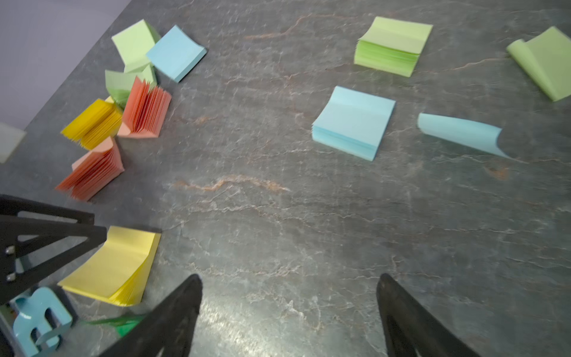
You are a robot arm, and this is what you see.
The loose curled blue page measures 2.6cm across.
